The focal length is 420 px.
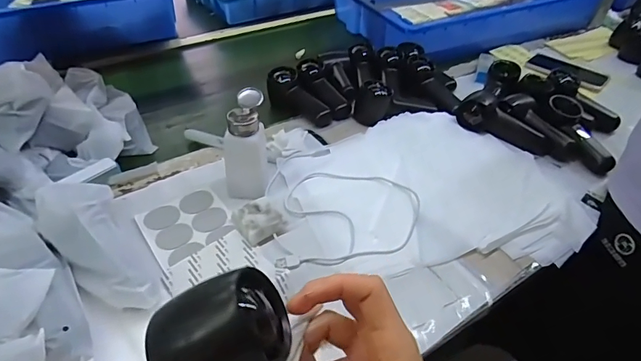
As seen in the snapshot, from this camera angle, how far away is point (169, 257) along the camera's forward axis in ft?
1.713

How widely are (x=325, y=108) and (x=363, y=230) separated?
27.9cm

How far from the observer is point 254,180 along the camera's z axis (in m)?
0.587

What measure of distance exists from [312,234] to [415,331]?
17.8cm

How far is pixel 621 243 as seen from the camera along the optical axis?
1.858 ft

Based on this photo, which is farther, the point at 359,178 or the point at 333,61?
the point at 333,61

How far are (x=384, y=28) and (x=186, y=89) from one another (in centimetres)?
58.8

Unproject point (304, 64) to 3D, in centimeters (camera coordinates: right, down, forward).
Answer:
(-3.3, -23.6, 85.1)

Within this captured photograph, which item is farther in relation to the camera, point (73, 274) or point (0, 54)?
point (0, 54)

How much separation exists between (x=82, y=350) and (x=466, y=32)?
98.6 centimetres

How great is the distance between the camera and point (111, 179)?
61.4cm

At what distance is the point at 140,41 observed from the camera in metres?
1.022

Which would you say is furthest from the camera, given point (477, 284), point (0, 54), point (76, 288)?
point (0, 54)

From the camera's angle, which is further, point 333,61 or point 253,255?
point 333,61

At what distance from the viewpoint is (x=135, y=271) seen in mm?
443

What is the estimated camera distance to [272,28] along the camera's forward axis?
124.6 cm

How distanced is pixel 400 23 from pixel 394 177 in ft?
1.450

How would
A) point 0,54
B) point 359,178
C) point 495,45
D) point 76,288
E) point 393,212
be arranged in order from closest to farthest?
point 76,288, point 393,212, point 359,178, point 0,54, point 495,45

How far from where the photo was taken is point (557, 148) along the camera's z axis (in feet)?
2.319

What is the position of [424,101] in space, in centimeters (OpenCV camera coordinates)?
(20.5, -15.5, 81.9)

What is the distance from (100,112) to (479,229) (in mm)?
597

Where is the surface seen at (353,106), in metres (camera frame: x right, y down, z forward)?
(0.061, -0.137, 0.777)

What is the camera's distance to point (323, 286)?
243mm
